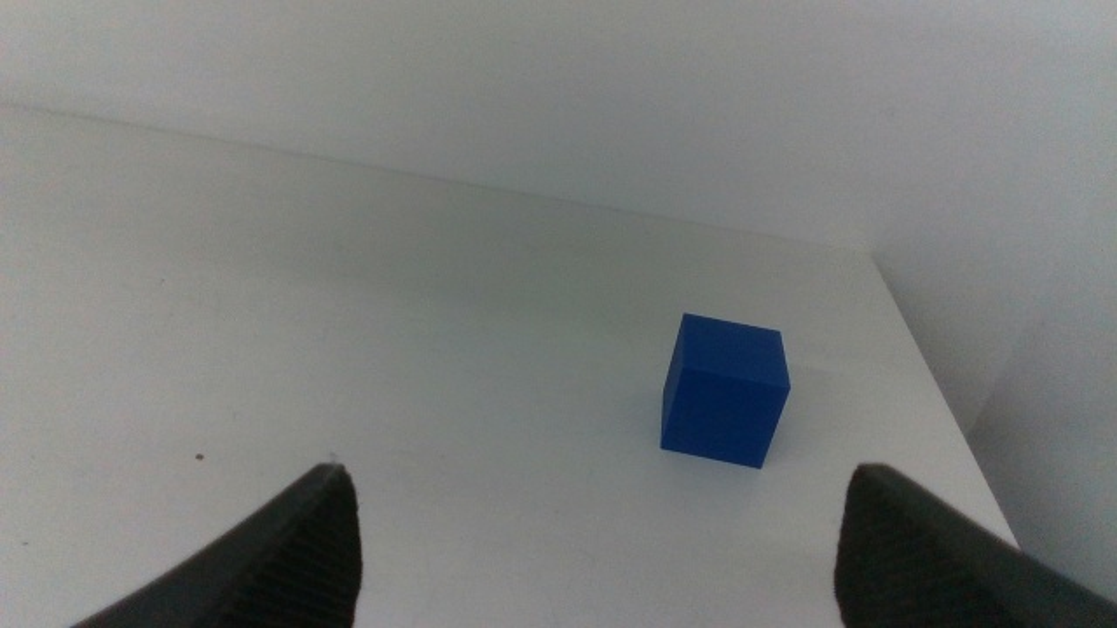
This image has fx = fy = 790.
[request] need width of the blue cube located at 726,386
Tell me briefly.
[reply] The width across the blue cube located at 726,386 works out to 5.3 cm.
